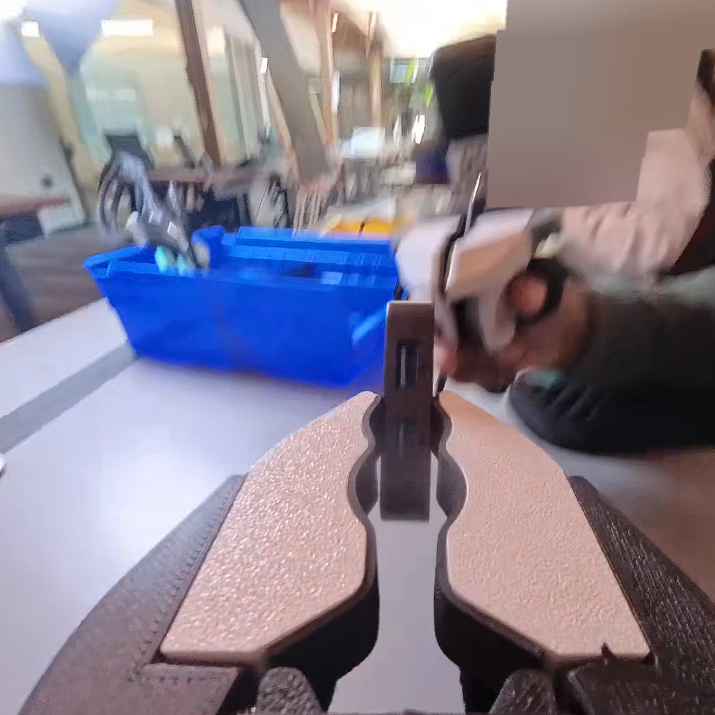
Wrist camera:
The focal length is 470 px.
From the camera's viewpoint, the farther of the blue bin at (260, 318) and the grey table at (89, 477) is the blue bin.
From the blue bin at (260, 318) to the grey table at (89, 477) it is 194 mm.
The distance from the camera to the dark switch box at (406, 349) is 123 mm.
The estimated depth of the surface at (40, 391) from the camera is 494 mm.
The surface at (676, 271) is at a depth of 963 mm.
